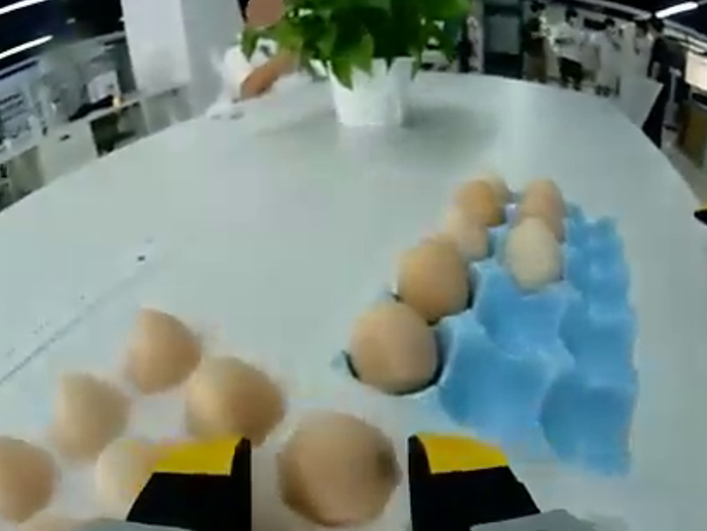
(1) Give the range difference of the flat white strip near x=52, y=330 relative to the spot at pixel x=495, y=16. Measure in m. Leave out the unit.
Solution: -4.661
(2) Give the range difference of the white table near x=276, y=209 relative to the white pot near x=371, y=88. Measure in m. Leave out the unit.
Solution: -0.203
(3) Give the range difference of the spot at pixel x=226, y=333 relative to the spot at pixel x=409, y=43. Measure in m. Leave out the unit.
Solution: -0.275
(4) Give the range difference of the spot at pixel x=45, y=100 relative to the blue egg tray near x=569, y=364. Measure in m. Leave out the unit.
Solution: 1.664
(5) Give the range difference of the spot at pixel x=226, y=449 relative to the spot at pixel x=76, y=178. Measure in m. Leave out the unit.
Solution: -0.496
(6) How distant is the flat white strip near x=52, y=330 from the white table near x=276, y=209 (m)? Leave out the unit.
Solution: 0.250
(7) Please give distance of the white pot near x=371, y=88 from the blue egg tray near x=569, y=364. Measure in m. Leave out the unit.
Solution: 0.555
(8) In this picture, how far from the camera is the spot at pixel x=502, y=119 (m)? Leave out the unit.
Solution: 0.681
